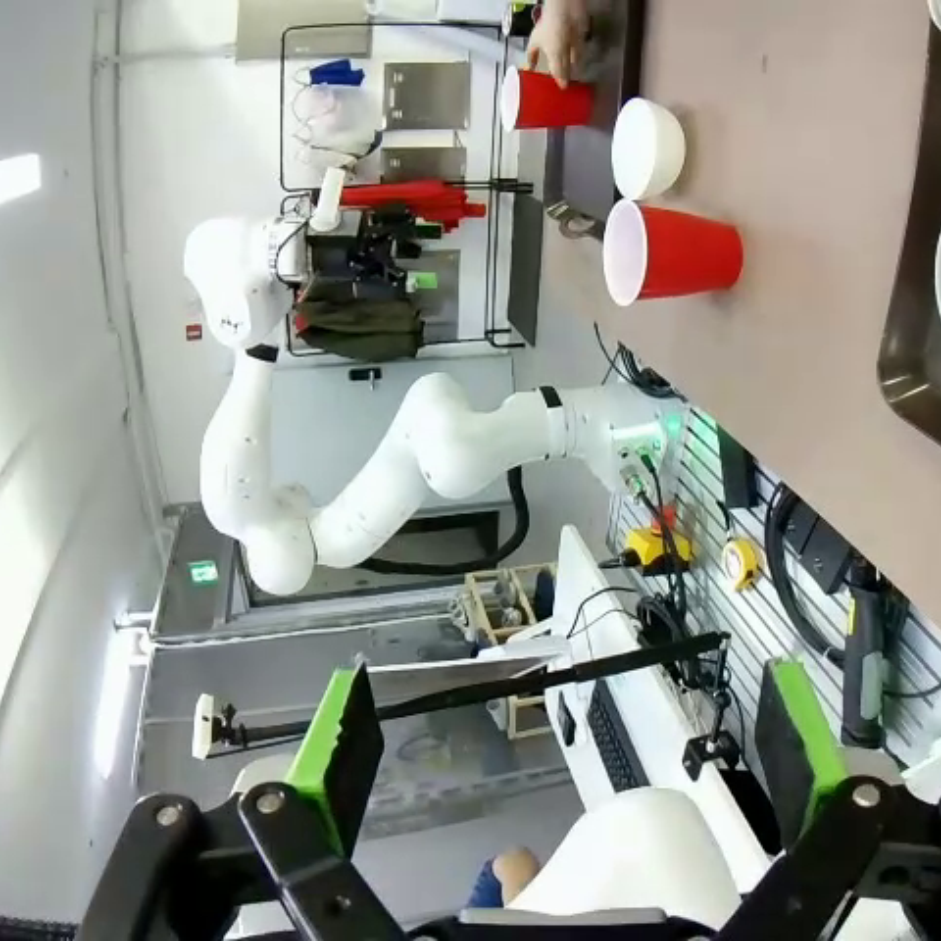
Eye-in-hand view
Q1. If the red cup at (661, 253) had to be moved to sit on the centre marker, should it go left or right?
A1. left

Q2. If a crop mistakenly cut the red cup out of the photo, which half was kept, right or left?
A2. left

